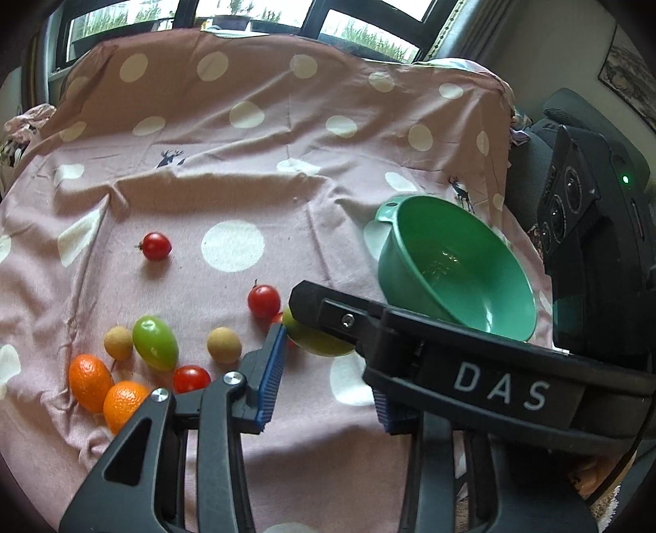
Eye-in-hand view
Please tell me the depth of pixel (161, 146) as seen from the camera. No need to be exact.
30 centimeters.

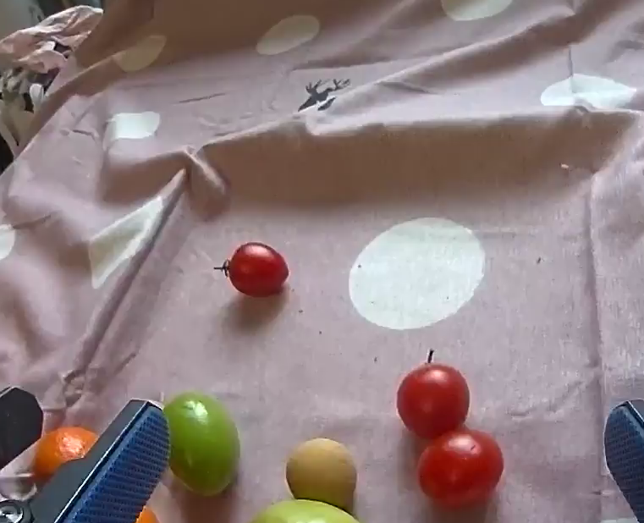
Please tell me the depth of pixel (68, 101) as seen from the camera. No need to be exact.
55 centimeters.

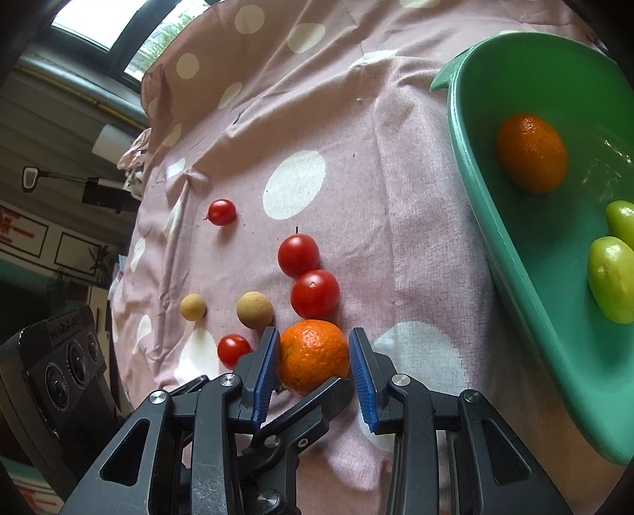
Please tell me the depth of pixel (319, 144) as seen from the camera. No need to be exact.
20 centimeters.

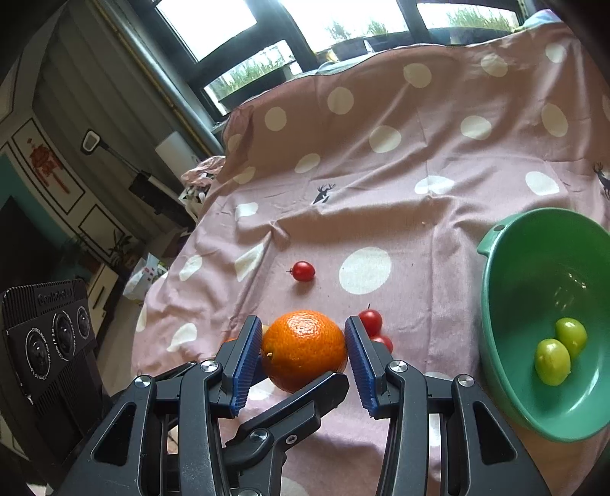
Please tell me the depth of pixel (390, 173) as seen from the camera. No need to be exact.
36 centimeters.

